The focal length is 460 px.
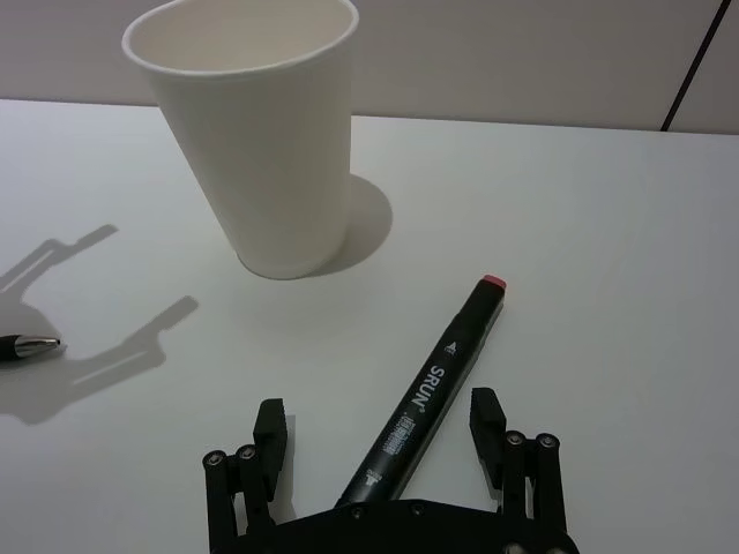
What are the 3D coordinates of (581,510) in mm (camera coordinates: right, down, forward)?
(79, 86, 166)

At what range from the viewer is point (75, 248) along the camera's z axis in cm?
25.9

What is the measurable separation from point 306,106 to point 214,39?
0.081 m

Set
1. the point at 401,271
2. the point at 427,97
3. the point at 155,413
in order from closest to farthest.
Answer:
1. the point at 155,413
2. the point at 401,271
3. the point at 427,97

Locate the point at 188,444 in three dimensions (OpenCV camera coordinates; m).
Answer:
(-0.072, 0.068, 0.182)

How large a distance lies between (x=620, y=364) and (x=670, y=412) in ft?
0.085

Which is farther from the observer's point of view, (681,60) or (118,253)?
(681,60)

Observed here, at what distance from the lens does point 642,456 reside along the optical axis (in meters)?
0.176

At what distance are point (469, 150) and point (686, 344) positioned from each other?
177mm

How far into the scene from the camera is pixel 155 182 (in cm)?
29.7

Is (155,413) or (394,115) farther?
(394,115)

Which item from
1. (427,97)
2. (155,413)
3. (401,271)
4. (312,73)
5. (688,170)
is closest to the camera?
(312,73)

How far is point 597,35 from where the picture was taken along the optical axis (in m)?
0.289

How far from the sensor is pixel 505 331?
0.709ft

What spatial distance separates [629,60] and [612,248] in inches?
5.70

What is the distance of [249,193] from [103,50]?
253mm

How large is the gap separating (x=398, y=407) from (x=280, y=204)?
0.324 ft

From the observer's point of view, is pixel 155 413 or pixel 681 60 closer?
pixel 155 413

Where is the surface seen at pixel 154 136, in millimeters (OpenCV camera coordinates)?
(-157, -104, 335)

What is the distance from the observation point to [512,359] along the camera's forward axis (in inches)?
8.14

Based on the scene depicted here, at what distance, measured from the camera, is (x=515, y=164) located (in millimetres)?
300

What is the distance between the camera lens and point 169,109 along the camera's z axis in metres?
0.164

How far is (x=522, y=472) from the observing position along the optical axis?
0.139m
